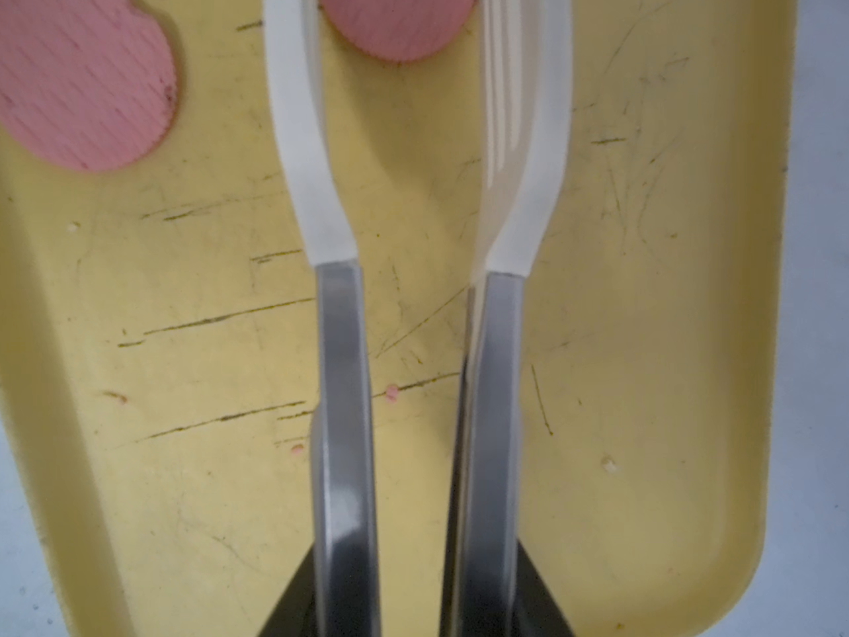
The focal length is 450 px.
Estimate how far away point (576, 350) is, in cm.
14.4
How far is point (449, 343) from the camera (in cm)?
13.6
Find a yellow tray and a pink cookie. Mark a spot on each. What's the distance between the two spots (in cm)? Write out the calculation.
Yellow tray: at (140, 281), depth ≈ 11.9 cm
Pink cookie: at (74, 58), depth ≈ 10.6 cm
Difference in the image plane ≈ 4.9 cm
Depth difference = 11.9 - 10.6 = 1.3 cm
Total distance = √(difference in the image plane² + depth difference²) = √(4.9² + 1.3²) = 5.1 cm
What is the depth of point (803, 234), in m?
0.153
